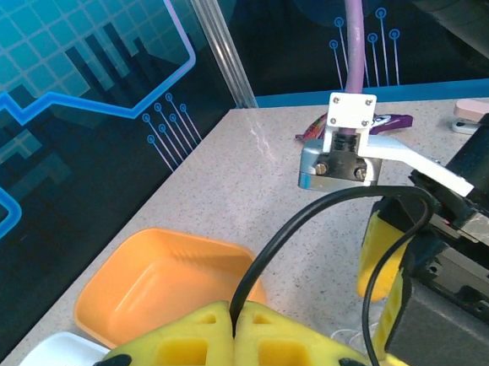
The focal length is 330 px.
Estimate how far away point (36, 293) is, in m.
0.542
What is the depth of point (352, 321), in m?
0.339
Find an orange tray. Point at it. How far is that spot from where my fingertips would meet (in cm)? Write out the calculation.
Where the fingertips would meet: at (234, 322), depth ≈ 9.3 cm
Orange tray: at (163, 274), depth ≈ 49.6 cm
Forward = object depth - fingertip depth = 49.6 - 9.3 = 40.3 cm
Right of the fingertips ≈ -10.1 cm
Down from the fingertips ≈ 7.5 cm
Total distance = sqrt(forward^2 + right^2 + down^2) = sqrt(40.3^2 + (-10.1)^2 + 7.5^2) = 42.2 cm
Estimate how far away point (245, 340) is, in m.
0.070
